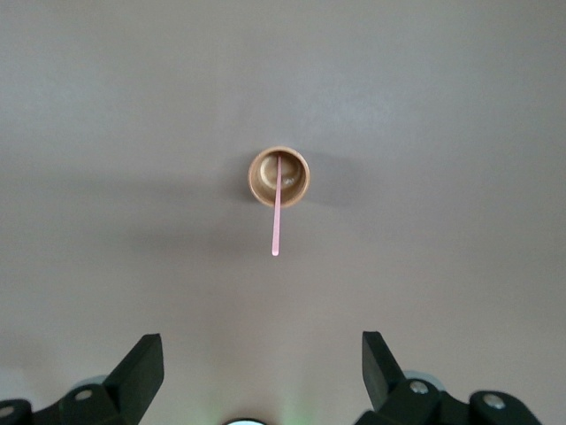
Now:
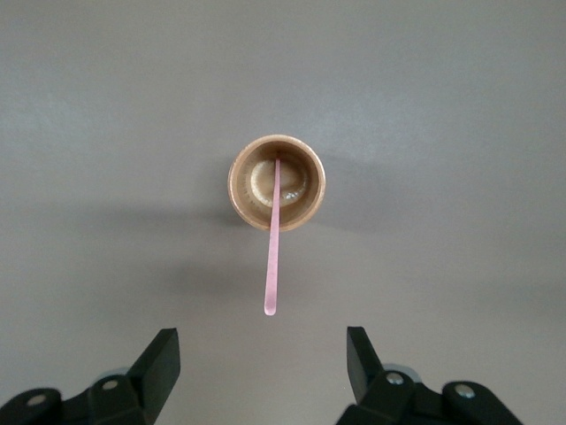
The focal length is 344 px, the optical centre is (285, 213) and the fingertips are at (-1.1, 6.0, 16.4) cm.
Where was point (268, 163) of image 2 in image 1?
[272, 158]
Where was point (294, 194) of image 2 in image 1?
[291, 180]
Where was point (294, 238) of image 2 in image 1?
[290, 212]
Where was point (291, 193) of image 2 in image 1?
[289, 179]
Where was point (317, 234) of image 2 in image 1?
[307, 208]
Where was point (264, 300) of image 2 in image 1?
[272, 246]
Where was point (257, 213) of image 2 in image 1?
[266, 195]
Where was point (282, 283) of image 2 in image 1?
[282, 243]
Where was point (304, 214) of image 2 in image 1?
[298, 195]
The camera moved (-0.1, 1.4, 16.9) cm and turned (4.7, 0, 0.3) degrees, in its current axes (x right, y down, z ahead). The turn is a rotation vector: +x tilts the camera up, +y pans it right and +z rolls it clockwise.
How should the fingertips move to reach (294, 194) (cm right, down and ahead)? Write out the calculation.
In image 1: (291, 180)
Lens distortion: small
Corrected for the turn = (291, 180) rotated by (-4.7, 0, -0.3) degrees = (291, 208)
Disparity in y = 208 - 194 = 14 px
Pixels from centre = 208 - 213 = -5 px
Depth = (focal length * move down - pixels from centre * move ahead) / disparity = (344 * 1.4 - (-5) * 16.9) / 14 = (481.6 - (-84.5)) / 14 = 566.1 / 14 = 40.4 cm
Right of the camera ≈ 1.2 cm
Down from the camera ≈ -2.3 cm
Offset = (right, down, depth) - fingertips = (1.2, -2.3, 40.4) - (-1.1, 6.0, 16.4) = (2.3, -8.3, 24.0) cm
Between the fingers? no
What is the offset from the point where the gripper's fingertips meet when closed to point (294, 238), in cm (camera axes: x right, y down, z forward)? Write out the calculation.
In image 1: (290, 212)
Lens distortion: small
Corrected for the turn = (290, 212) rotated by (-4.7, 0, -0.3) degrees = (290, 240)
Disparity in x = 290 - 294 = -4 px, too small to triangulate
Estimated depth ≈ 41.7 cm
Right of the camera = (x - centre x) * depth / focal length = (294 - 285) * 41.7 / 344 = 1.1 cm
Down from the camera = (y - centre y) * depth / focal length = (238 - 213) * 41.7 / 344 = 3.0 cm
Offset = (right, down, depth) - fingertips = (1.1, 3.0, 41.7) - (-1.1, 6.0, 16.4) = (2.2, -3.0, 25.3) cm
Between the fingers? no
